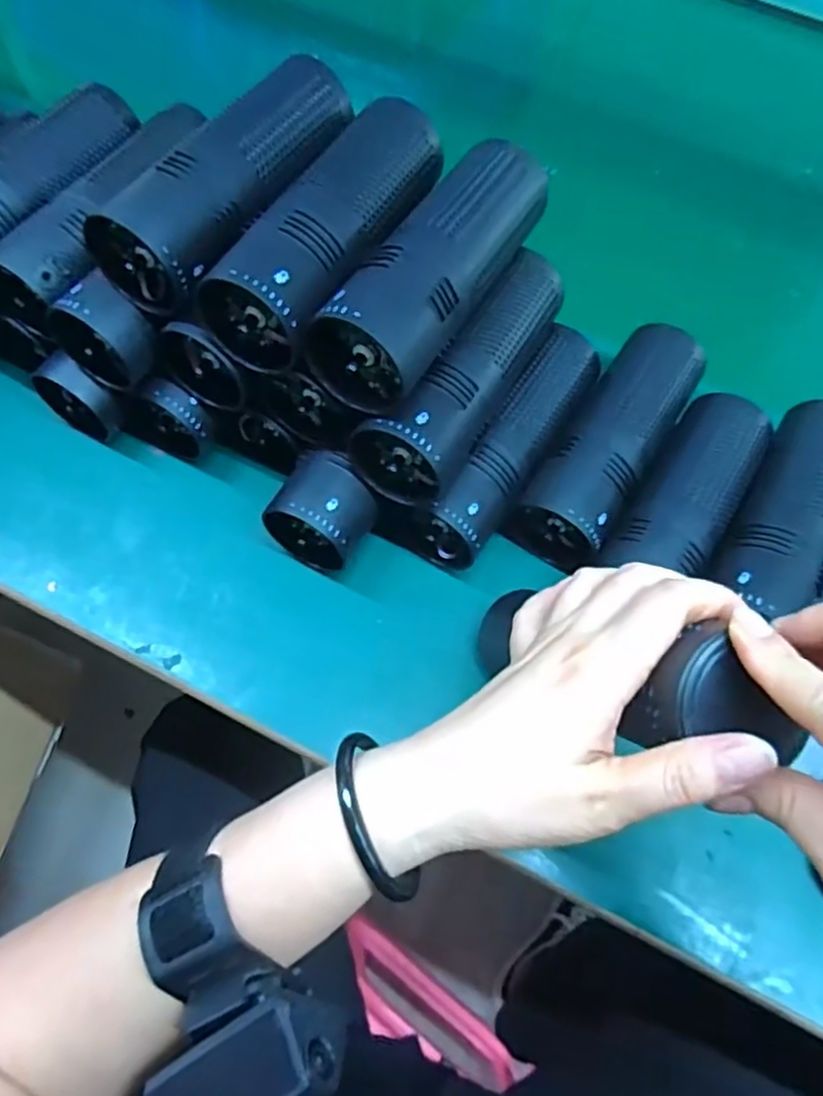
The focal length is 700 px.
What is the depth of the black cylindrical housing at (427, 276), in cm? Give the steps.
Opposite edges: (531, 158), (329, 392)
Physical span: about 15.5 cm
Span in pixels = sqrt((531 - 329)^2 + (392 - 158)^2) = 309 px
Distance from the camera = focal length * physical span / span in pixels = 700 * 15.5 / 309 = 35.1 cm
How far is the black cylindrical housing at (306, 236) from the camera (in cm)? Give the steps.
Opposite edges: (417, 108), (225, 349)
Physical span: about 15.8 cm
Span in pixels = sqrt((417 - 225)^2 + (349 - 108)^2) = 308 px
Distance from the camera = focal length * physical span / span in pixels = 700 * 15.8 / 308 = 35.9 cm
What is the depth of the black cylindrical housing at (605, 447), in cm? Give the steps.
Opposite edges: (676, 329), (539, 557)
Physical span: about 16.0 cm
Span in pixels = sqrt((676 - 539)^2 + (557 - 329)^2) = 266 px
Distance from the camera = focal length * physical span / span in pixels = 700 * 16.0 / 266 = 42.1 cm
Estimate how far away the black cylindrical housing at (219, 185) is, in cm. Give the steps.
Opposite edges: (319, 61), (113, 285)
Physical span: about 16.0 cm
Span in pixels = sqrt((319 - 113)^2 + (285 - 61)^2) = 304 px
Distance from the camera = focal length * physical span / span in pixels = 700 * 16.0 / 304 = 36.8 cm
